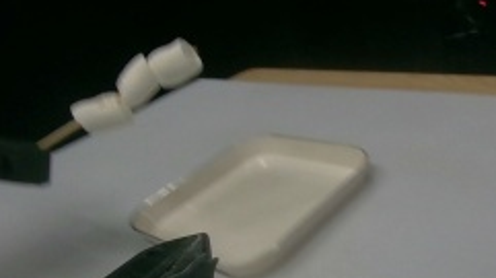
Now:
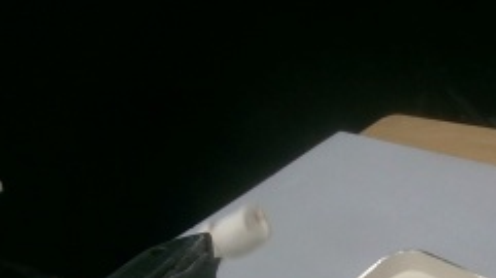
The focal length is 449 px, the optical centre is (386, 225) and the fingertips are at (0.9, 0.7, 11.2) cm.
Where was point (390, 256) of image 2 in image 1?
[242, 142]
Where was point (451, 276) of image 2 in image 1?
[301, 152]
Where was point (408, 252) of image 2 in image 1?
[261, 138]
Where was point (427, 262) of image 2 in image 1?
[279, 145]
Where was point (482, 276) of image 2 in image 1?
[326, 144]
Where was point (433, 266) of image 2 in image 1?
[285, 147]
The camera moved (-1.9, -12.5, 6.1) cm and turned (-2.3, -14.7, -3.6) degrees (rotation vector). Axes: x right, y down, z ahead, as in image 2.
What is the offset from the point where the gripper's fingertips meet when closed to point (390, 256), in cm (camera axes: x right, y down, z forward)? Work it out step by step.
Same point in image 1: (242, 142)
Lens distortion: small
Without the rotation = (242, 142) rotated by (2.3, 14.7, 3.6) degrees = (367, 122)
Shift in y = 122 - 256 = -134 px
Pixels from centre = 122 - 225 = -103 px
Depth = (focal length × move down - pixels from centre × move ahead) / shift = (449 × (-12.5) - (-103) × 6.1) / (-134) = (-5612.5 - (-628.3)) / (-134) = -4984.2 / (-134) = 37.2 cm
Right of the camera = (x - centre x) × depth / focal length = (390 - 386) × 37.2 / 449 = 0.3 cm
Down from the camera = (y - centre y) × depth / focal length = (256 - 225) × 37.2 / 449 = 2.6 cm
From the fingertips = (right, down, depth) - fingertips = (0.3, 2.6, 37.2) - (0.9, 0.7, 11.2) = (-0.6, 1.9, 26.0) cm
Between the fingers? no
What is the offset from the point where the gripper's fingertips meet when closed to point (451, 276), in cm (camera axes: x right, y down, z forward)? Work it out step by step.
Same point in image 1: (301, 152)
Lens distortion: small
Without the rotation = (301, 152) rotated by (2.3, 14.7, 3.6) degrees = (422, 133)
Shift in y = 133 - 276 = -143 px
Pixels from centre = 133 - 225 = -92 px
Depth = (focal length × move down - pixels from centre × move ahead) / shift = (449 × (-12.5) - (-92) × 6.1) / (-143) = (-5612.5 - (-561.2)) / (-143) = -5051.3 / (-143) = 35.3 cm
Right of the camera = (x - centre x) × depth / focal length = (451 - 386) × 35.3 / 449 = 5.1 cm
Down from the camera = (y - centre y) × depth / focal length = (276 - 225) × 35.3 / 449 = 4.0 cm
From the fingertips = (right, down, depth) - fingertips = (5.1, 4.0, 35.3) - (0.9, 0.7, 11.2) = (4.2, 3.3, 24.1) cm
Between the fingers? no
